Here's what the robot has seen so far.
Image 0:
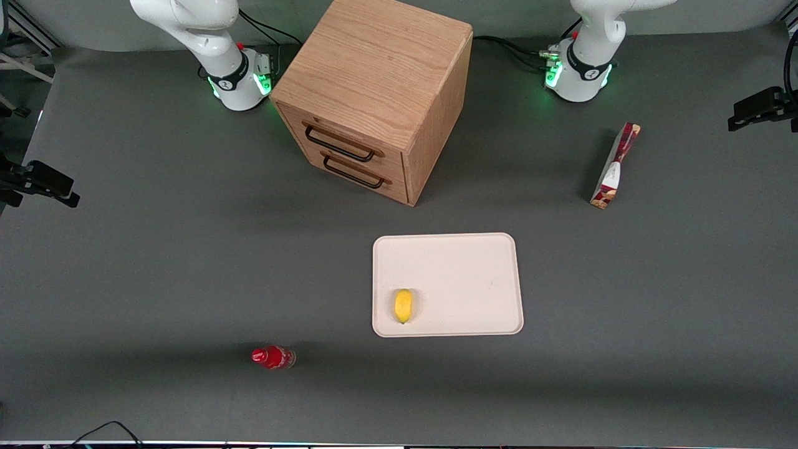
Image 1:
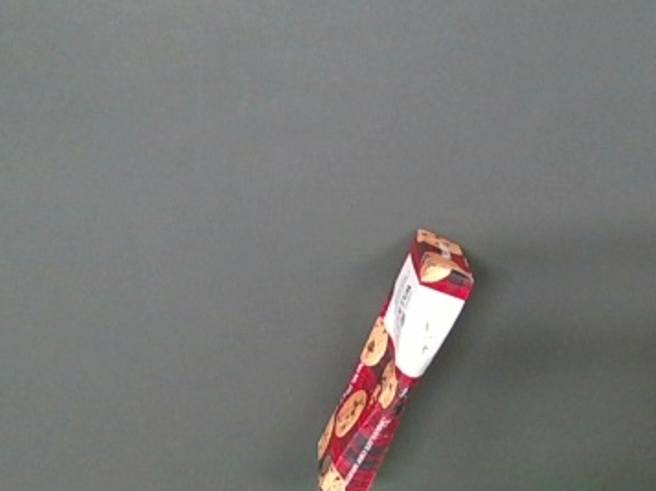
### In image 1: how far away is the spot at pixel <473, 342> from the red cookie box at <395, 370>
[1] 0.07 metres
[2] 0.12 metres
2

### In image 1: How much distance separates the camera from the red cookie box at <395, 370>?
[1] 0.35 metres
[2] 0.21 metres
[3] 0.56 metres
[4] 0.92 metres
3

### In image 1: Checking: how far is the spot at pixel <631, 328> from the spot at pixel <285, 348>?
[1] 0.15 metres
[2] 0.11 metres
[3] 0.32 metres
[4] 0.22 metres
3

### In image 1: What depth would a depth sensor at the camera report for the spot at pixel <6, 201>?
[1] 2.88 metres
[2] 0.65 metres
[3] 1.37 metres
2

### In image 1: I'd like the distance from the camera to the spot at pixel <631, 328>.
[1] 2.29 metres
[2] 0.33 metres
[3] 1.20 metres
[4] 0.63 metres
4

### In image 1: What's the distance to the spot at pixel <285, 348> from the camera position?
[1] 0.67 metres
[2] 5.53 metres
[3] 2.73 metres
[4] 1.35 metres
1

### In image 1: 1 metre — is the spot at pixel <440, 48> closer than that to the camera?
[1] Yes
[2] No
1

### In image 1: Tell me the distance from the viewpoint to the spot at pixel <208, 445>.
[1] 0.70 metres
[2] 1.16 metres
1

